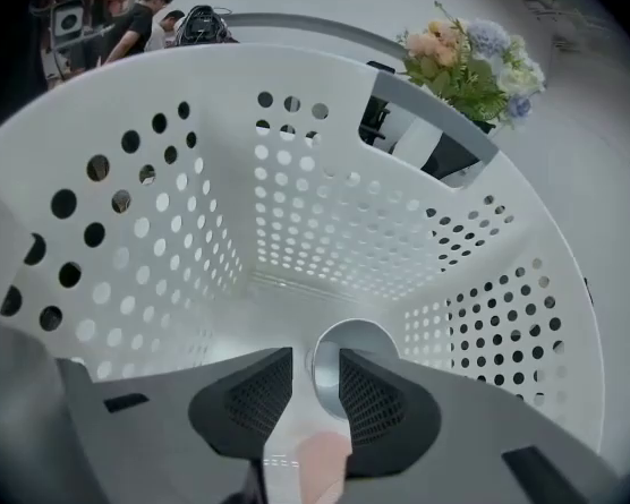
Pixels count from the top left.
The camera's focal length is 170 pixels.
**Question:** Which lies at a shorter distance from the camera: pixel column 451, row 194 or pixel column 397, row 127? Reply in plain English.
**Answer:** Pixel column 451, row 194 is closer to the camera.

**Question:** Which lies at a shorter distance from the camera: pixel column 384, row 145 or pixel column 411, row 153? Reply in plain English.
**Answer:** Pixel column 411, row 153 is closer to the camera.

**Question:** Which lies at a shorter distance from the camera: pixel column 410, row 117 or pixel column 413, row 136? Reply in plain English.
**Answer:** Pixel column 413, row 136 is closer to the camera.

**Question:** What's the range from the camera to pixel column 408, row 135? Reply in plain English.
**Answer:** Somewhere near 29.9 cm.

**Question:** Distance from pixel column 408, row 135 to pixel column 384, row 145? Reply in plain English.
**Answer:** Best guess: 239.8 cm.

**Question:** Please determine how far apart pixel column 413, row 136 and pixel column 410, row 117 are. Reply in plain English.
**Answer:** Best guess: 236.6 cm.

